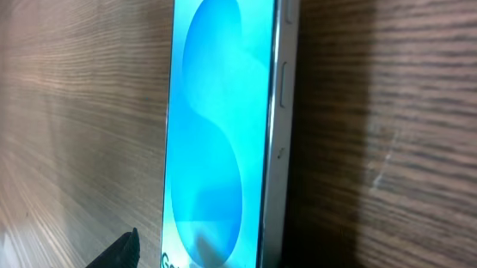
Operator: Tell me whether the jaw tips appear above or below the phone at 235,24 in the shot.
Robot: The jaw tips appear below the phone at 235,24 in the shot.
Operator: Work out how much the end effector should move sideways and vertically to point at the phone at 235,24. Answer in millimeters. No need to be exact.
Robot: Translate 11 mm to the right and 69 mm up.
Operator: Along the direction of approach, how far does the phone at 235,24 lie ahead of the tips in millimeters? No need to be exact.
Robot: About 19 mm, forward only.
